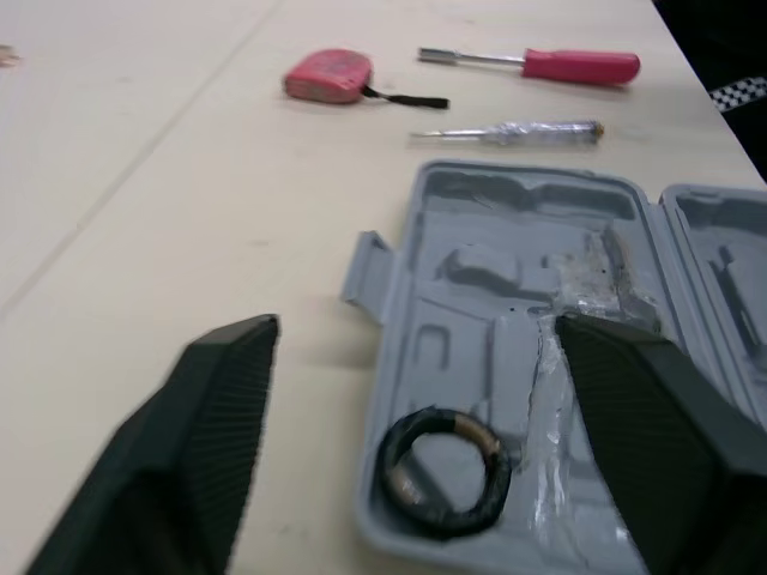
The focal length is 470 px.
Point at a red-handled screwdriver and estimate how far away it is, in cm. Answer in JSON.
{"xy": [579, 66], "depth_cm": 36.5}
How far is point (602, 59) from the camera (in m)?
0.357
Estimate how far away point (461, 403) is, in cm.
18.0
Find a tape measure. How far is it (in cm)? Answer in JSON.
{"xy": [331, 77], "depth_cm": 35.2}
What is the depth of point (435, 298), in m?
0.214
